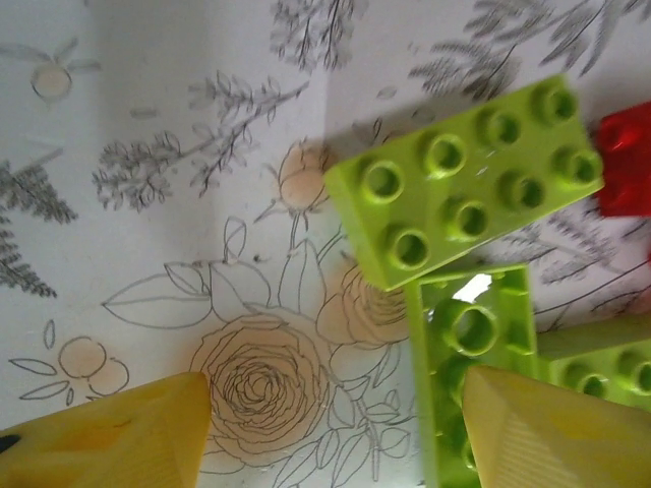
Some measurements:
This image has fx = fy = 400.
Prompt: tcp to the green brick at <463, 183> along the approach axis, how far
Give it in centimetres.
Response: 2.0

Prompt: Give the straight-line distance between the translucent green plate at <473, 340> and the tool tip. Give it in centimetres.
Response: 3.9

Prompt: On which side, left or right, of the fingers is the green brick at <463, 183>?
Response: right

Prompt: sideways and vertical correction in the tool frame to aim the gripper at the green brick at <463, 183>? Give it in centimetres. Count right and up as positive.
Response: 2.9, 4.4

